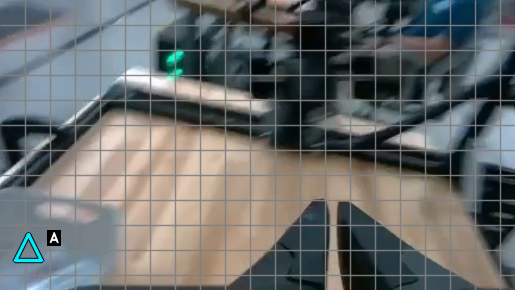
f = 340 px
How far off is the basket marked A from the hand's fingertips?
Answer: 44.6 centimeters
